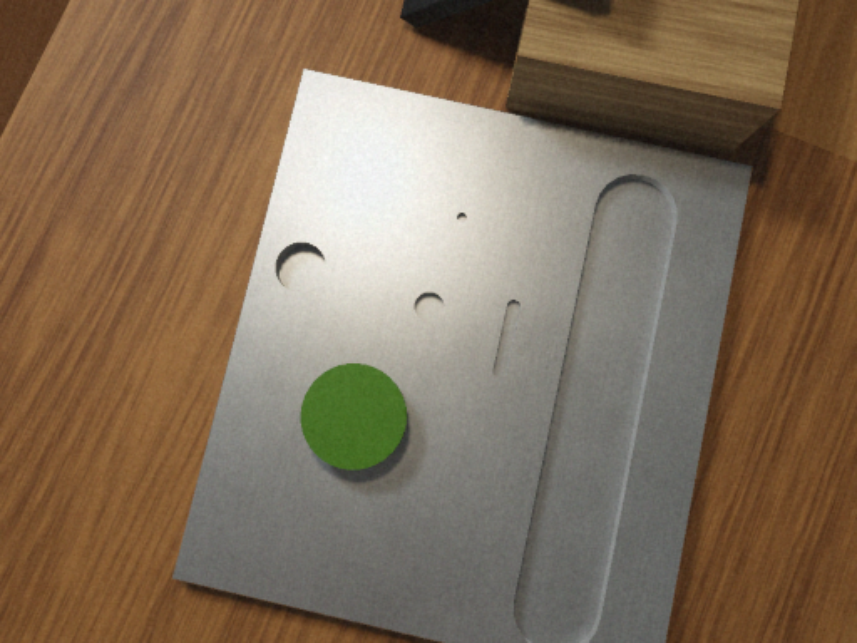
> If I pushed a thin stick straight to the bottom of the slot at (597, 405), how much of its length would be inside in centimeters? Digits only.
0.6
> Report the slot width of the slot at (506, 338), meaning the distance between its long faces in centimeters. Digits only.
0.6
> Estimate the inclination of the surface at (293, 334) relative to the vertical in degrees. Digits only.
90
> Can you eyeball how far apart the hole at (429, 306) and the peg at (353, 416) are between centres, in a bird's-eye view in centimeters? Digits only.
5.4
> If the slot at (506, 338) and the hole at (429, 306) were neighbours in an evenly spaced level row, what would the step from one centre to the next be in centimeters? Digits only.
3.4
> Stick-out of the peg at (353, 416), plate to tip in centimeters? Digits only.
1.3
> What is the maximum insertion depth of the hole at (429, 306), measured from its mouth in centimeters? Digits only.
0.5
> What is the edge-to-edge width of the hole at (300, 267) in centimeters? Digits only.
2.1
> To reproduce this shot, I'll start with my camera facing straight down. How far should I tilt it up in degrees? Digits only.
7
